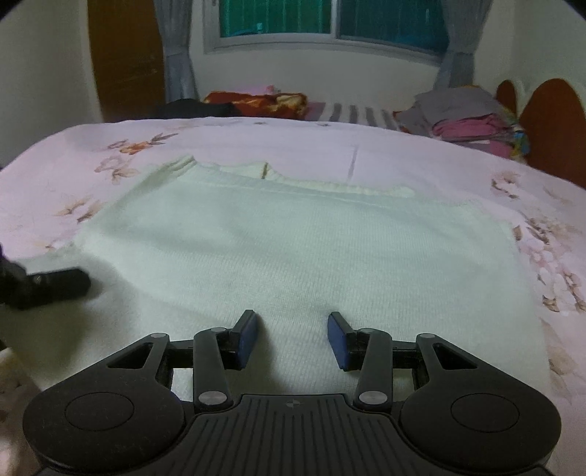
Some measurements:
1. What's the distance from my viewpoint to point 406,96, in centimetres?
145.9 cm
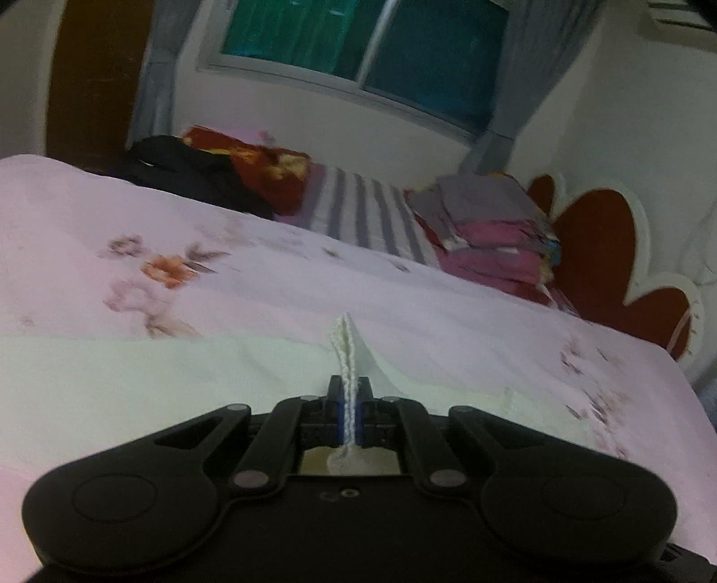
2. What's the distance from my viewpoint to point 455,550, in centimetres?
4.1 cm
